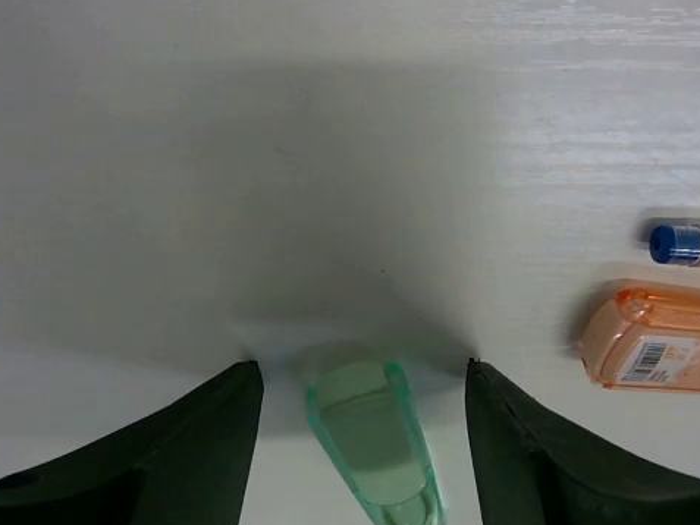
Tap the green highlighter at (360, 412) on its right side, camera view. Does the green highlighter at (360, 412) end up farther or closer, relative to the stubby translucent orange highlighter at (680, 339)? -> Farther.
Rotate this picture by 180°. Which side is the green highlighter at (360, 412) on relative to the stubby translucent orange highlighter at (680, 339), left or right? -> Right.
